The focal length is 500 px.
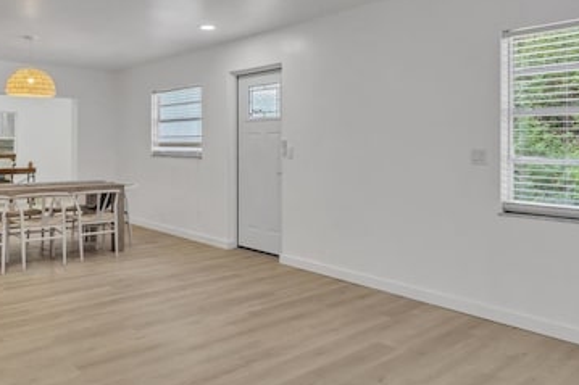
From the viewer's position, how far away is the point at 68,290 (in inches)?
163

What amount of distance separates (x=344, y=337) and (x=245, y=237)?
9.27ft

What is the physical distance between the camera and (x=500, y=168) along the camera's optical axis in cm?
355

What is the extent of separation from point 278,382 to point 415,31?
2.80m

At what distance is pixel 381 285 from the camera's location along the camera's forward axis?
4360 mm

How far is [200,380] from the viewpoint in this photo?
264cm

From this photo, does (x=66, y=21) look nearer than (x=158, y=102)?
Yes

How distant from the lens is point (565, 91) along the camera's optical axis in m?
3.28

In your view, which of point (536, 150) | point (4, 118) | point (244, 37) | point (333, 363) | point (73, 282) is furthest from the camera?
point (4, 118)

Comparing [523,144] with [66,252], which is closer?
[523,144]

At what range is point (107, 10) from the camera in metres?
4.30

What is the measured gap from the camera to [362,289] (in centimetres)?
441

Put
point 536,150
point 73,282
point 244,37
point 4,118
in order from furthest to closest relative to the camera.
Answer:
point 4,118
point 244,37
point 73,282
point 536,150

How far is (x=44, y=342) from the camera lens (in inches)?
120

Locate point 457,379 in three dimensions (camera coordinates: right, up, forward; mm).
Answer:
(866, -966, 2754)

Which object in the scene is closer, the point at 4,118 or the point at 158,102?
the point at 158,102

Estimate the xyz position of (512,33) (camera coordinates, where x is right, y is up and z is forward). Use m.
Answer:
(1.51, 1.10, 3.44)

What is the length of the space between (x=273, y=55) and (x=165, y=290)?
2.63m

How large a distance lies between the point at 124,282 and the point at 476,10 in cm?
360

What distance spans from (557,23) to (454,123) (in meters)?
0.92

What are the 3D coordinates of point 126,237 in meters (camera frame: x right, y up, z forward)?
(-2.10, -0.57, 6.37)

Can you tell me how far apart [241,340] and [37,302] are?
1.77 metres

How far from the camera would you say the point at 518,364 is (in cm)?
296
